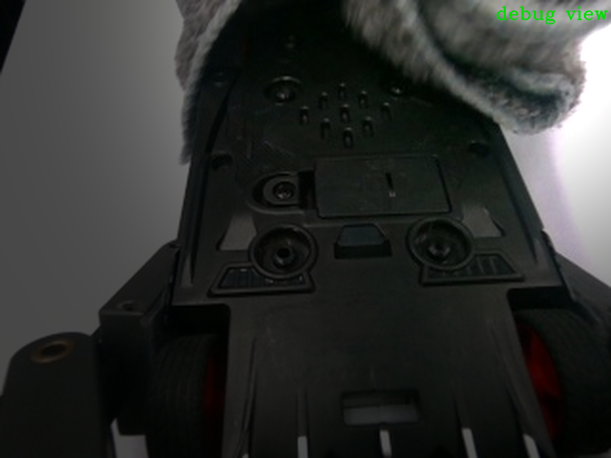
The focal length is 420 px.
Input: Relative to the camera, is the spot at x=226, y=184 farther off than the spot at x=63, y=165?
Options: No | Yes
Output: No
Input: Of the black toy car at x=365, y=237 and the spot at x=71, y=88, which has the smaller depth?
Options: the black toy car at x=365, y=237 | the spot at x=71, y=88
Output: the black toy car at x=365, y=237
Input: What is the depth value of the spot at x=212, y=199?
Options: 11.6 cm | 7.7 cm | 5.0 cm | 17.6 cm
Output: 7.7 cm
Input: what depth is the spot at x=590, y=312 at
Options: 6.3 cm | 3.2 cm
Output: 6.3 cm
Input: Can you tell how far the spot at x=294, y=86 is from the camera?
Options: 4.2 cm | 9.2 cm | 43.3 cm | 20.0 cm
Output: 9.2 cm
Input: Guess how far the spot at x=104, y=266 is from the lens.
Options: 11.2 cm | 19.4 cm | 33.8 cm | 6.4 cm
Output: 11.2 cm
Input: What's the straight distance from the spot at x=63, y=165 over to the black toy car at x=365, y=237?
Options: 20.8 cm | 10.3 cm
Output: 10.3 cm
